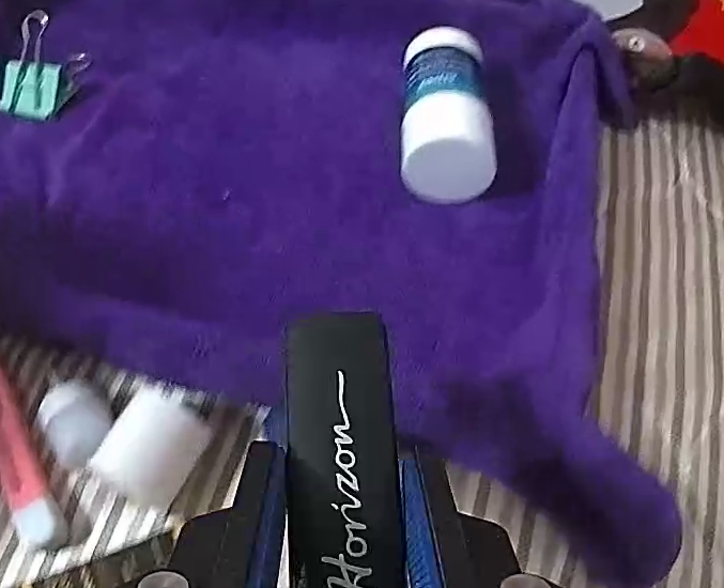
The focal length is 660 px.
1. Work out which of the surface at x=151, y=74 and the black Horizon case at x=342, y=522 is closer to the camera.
The black Horizon case at x=342, y=522 is closer.
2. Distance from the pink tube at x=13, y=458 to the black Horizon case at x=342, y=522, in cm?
They're about 14.2 cm apart.
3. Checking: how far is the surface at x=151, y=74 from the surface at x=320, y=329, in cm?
roughly 24.3 cm
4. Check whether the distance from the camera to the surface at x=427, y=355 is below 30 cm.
yes
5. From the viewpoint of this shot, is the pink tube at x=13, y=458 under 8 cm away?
no
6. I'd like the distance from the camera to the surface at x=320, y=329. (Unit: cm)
About 13.1 cm.
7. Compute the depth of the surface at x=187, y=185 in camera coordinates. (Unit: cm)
27.0 cm, roughly.
